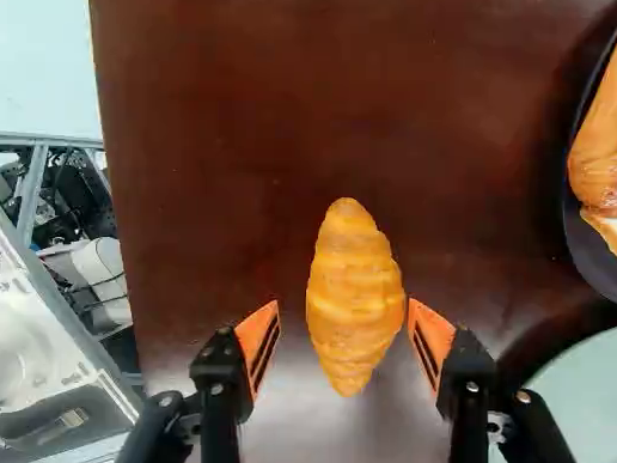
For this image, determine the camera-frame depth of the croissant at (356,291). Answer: From where the picture was taken, the croissant at (356,291) is about 16.7 cm away.
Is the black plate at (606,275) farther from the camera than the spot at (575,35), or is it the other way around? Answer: Seen from the camera, of the black plate at (606,275) and the spot at (575,35) the further one is the black plate at (606,275).
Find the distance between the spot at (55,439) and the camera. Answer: The distance from the camera to the spot at (55,439) is 51.0 cm.
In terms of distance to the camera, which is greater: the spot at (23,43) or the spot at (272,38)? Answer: Comparing the spot at (23,43) with the spot at (272,38), the object at greater depth is the spot at (23,43).
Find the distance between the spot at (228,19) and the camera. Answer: From the look of it, the spot at (228,19) is 17.6 cm from the camera.
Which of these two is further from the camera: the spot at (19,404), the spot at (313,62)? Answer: Ranking the spot at (19,404) and the spot at (313,62) by depth, the farther comes out as the spot at (19,404).
